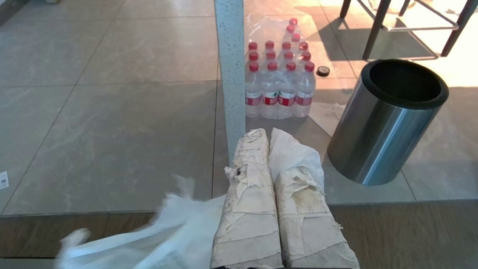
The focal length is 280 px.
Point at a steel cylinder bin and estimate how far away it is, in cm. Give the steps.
Pixel: (364, 159)
Opposite edges: (344, 175), (417, 64)
Span in pixels = √((417 − 344)² + (175 − 64)²) = 133 px
Physical span ≈ 37.1 cm
Depth = focal length × physical span / span in pixels = 280 × 37.1 / 133 = 78.1 cm
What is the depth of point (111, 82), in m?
1.22
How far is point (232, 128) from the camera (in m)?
0.58
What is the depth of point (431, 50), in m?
1.36
